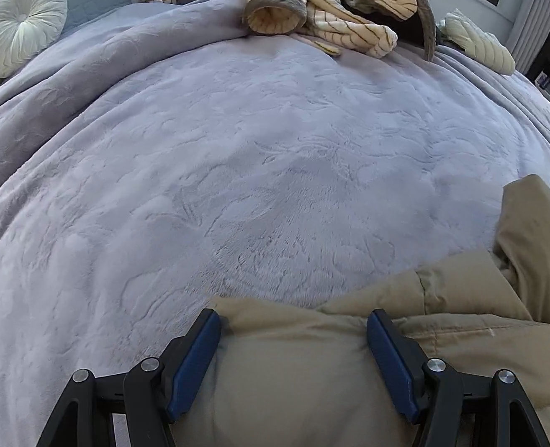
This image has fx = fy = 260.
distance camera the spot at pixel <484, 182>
19 centimeters.

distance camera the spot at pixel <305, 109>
24 centimeters.

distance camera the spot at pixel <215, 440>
8 centimeters.

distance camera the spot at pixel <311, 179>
18 centimeters.

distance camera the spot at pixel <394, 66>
33 centimeters.

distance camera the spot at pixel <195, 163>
20 centimeters.

